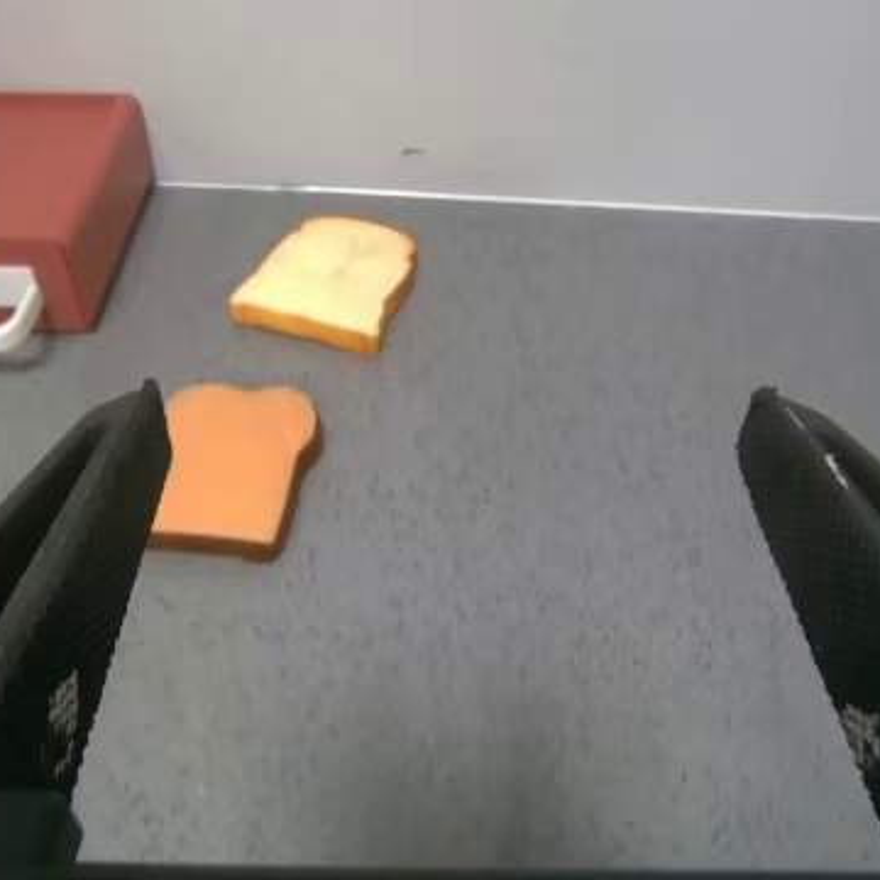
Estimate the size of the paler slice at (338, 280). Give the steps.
True span ≈ 9.4 cm
Edge pixels: (263, 263), (401, 295)
Apparent span = sqrt((401 - 263)^2 + (295 - 263)^2) = 142 px
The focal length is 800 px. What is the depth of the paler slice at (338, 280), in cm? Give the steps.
Distance = focal length * true span / apparent span = 800 * 9.4 / 142 = 53.0 cm
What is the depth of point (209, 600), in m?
0.401
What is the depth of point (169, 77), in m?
0.552
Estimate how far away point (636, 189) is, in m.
0.571
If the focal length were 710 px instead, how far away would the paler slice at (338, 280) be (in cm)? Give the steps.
Distance = focal length * true span / apparent span = 710 * 9.4 / 142 = 47.0 cm
